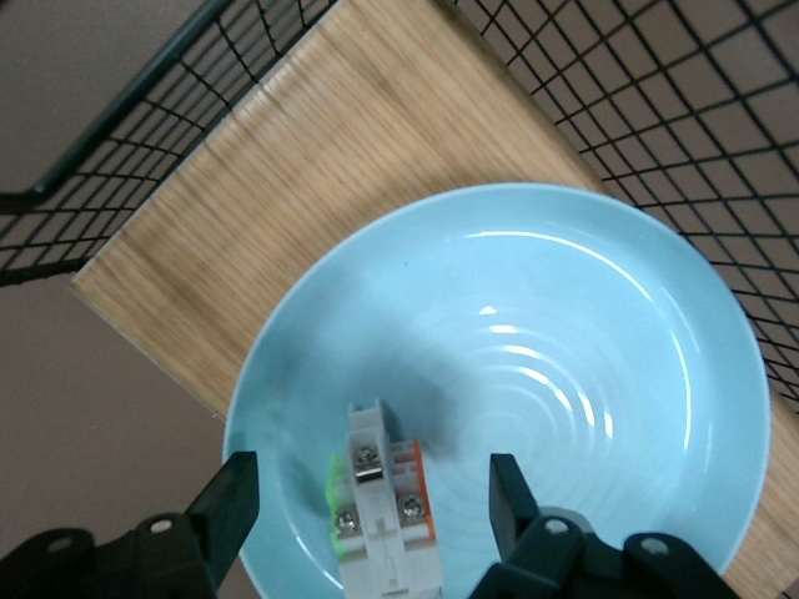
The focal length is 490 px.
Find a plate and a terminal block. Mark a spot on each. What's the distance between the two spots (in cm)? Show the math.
Plate: pixel (562, 351), depth ≈ 17.1 cm
Terminal block: pixel (381, 512), depth ≈ 13.8 cm
Difference across the image ≈ 7.6 cm
Depth difference = 17.1 - 13.8 = 3.3 cm
Distance = sqrt(difference across the image^2 + depth difference^2) = sqrt(7.6^2 + 3.3^2) = 8.3 cm
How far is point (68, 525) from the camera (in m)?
0.332
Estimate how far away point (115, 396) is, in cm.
32.0
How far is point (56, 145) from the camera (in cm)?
29.2
